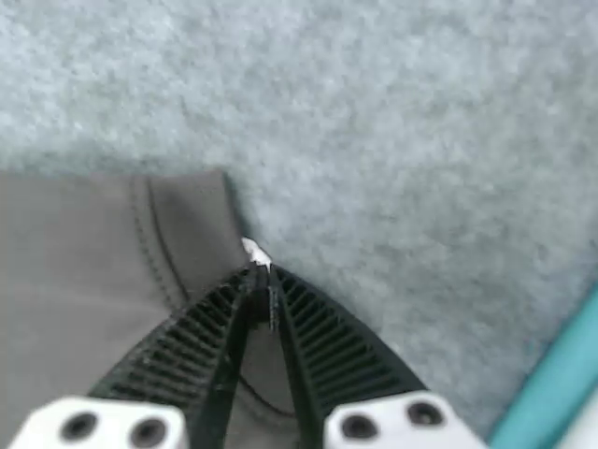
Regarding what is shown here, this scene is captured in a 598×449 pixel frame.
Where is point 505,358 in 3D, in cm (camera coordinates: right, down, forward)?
(6.7, 4.4, 13.6)

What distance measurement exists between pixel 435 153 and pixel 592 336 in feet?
0.22

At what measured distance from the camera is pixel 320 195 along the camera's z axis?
12.0cm

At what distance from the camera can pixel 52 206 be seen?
4.72 inches

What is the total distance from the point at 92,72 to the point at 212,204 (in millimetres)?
45

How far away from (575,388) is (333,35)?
0.389 feet

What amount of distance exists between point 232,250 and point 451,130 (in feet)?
0.22

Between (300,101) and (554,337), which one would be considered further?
(554,337)

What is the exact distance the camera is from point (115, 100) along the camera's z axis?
112 mm

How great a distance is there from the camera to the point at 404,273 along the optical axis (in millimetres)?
127

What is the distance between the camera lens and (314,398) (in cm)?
8.4

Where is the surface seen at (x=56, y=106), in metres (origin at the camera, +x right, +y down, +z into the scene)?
(-0.063, -0.030, 0.113)

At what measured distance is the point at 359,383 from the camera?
88mm

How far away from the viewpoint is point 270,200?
4.74 inches

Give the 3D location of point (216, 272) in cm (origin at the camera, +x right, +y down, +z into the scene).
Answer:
(-2.3, 1.5, 12.4)

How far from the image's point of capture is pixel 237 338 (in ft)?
0.35

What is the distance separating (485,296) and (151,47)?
0.12m

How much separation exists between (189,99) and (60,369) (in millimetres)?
94

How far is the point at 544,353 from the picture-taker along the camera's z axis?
0.14 meters
